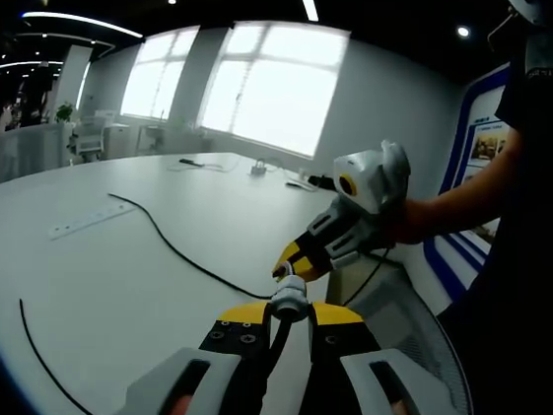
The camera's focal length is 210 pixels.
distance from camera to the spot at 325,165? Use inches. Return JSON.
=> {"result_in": 92}
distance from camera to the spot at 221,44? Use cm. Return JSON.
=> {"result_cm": 241}
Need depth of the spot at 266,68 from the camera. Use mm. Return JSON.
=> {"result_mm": 2347}
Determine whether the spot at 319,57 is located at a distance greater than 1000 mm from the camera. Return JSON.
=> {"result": true}
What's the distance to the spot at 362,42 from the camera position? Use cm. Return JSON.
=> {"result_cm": 181}
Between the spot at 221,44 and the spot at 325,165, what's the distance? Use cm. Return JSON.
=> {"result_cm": 247}
